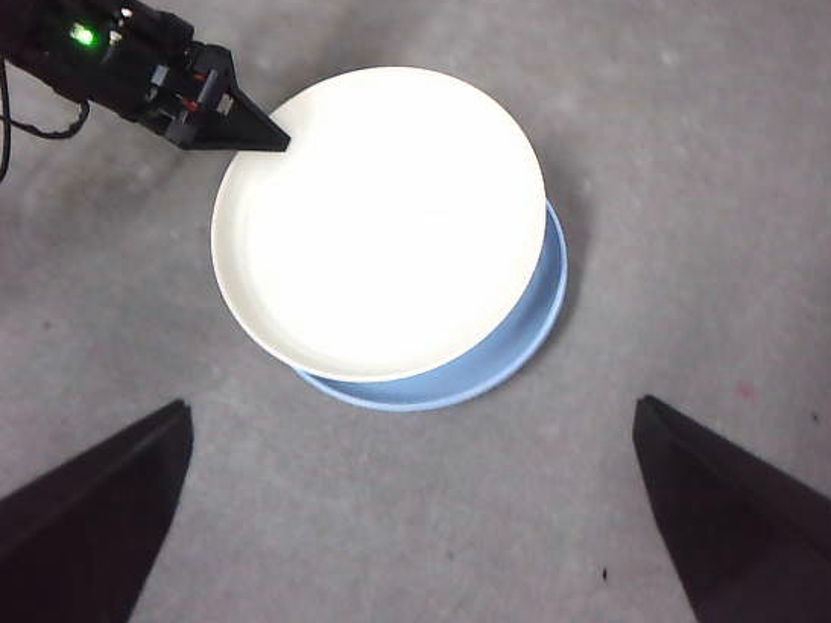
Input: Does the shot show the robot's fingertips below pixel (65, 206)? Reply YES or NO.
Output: YES.
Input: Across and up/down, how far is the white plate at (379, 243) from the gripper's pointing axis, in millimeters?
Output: The sideways and vertical offset from the gripper's axis to the white plate at (379, 243) is 22 mm left and 78 mm down.
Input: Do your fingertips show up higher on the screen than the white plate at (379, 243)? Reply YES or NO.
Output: NO.
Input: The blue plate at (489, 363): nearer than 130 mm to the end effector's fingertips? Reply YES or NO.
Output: NO
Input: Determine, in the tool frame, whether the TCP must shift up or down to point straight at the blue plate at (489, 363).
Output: To aim directly at the blue plate at (489, 363), the end effector must shift, in its own frame, down.
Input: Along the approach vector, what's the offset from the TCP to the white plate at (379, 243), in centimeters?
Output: The forward distance from the fingertips along the gripper's pointing direction to the white plate at (379, 243) is 30.4 cm.
